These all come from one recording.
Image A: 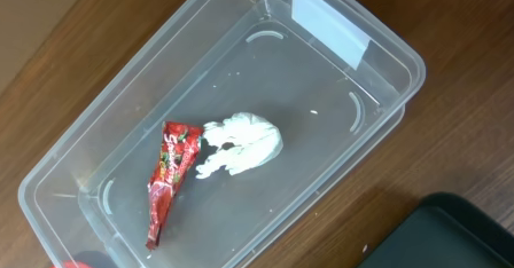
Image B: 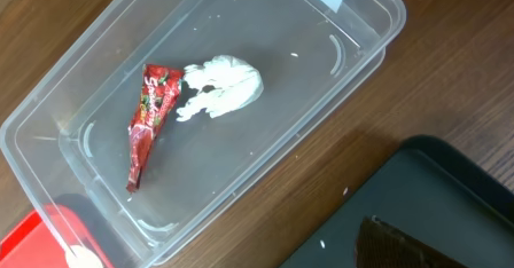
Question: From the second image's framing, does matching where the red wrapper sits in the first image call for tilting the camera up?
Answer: Yes

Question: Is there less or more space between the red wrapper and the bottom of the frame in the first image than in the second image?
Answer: Less

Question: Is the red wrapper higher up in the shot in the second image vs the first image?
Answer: Yes

